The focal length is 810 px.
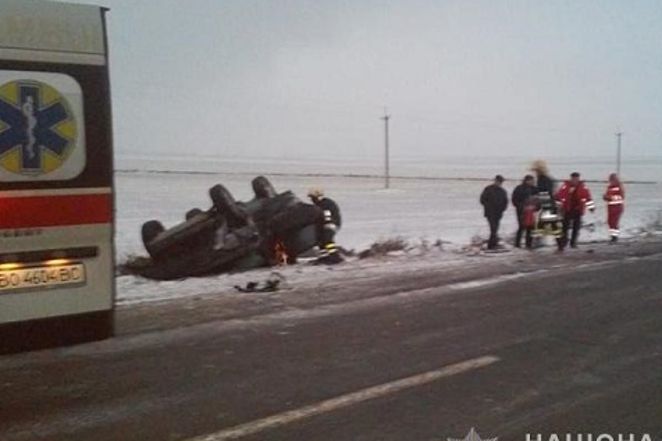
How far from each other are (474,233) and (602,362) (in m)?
15.9

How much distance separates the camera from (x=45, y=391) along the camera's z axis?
6299 millimetres

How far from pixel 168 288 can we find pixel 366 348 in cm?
520

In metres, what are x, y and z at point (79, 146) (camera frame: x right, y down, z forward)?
(-2.15, -0.63, 7.09)

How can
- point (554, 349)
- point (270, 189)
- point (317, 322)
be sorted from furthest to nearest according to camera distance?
point (270, 189) > point (317, 322) > point (554, 349)

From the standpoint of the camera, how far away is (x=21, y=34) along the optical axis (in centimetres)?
675

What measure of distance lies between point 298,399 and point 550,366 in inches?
92.0

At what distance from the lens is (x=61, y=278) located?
23.0 feet

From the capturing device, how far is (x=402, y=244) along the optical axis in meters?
17.9

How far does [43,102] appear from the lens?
6848 mm

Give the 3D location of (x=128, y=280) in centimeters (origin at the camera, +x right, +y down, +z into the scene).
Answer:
(-322, 95, 1311)

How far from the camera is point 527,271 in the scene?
13.8 meters

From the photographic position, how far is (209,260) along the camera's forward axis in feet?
44.8

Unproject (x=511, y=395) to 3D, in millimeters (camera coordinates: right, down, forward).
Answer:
(1358, 1322, 6077)

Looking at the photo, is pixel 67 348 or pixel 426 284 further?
pixel 426 284

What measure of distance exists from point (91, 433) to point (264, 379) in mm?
1675

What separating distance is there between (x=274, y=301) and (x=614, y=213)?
12151 mm

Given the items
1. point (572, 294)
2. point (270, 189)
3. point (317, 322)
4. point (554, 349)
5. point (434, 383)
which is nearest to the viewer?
point (434, 383)

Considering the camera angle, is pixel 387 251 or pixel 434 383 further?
pixel 387 251

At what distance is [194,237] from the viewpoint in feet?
45.7

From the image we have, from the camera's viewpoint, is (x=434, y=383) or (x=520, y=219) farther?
(x=520, y=219)

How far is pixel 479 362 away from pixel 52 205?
153 inches

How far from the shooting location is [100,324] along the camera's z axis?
777 centimetres
